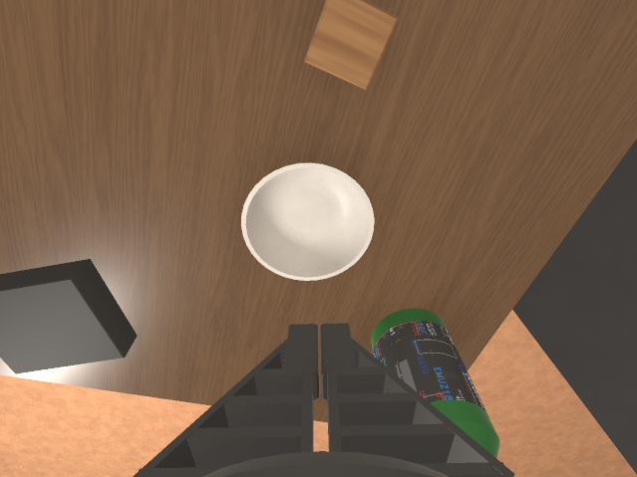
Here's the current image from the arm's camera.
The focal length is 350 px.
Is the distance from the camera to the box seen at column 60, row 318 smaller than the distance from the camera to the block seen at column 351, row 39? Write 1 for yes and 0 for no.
0

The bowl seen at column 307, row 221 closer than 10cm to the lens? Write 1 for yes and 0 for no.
0

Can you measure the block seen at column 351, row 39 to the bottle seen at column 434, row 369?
~215mm

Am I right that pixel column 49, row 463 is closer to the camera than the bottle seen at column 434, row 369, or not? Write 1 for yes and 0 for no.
0

